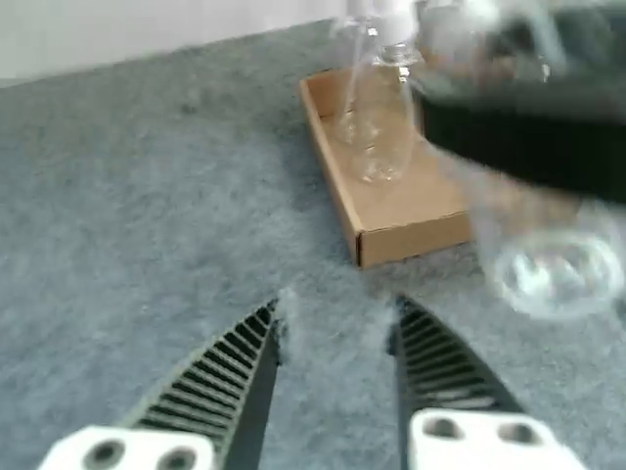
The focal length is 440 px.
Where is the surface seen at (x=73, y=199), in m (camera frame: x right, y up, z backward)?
(-0.182, 0.027, -0.338)

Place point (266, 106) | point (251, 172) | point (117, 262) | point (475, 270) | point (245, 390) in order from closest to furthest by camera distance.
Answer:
point (245, 390) → point (475, 270) → point (117, 262) → point (251, 172) → point (266, 106)

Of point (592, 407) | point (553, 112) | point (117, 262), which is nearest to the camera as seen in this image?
point (553, 112)

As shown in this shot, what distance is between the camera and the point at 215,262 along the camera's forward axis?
294 millimetres

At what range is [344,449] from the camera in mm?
224

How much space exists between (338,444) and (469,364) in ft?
0.501

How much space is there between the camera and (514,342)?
0.246 m

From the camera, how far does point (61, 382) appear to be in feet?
0.847

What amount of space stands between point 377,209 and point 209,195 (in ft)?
0.405

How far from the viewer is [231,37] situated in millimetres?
439

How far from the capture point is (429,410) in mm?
82

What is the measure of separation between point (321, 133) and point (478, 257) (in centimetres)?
12.9

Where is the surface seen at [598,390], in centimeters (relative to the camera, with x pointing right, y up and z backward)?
(14.7, -8.0, -22.7)

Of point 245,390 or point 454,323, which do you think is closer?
point 245,390

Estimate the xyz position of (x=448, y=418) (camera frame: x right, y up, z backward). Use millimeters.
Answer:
(24, -33, -79)

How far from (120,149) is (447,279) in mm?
276

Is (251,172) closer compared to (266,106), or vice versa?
(251,172)

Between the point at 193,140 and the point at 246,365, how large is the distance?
0.295 m

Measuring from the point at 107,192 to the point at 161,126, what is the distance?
0.075 meters

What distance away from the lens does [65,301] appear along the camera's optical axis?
288 millimetres

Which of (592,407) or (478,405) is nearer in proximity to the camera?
(478,405)

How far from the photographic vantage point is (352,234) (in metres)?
0.256

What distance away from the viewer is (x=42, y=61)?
1.381 feet
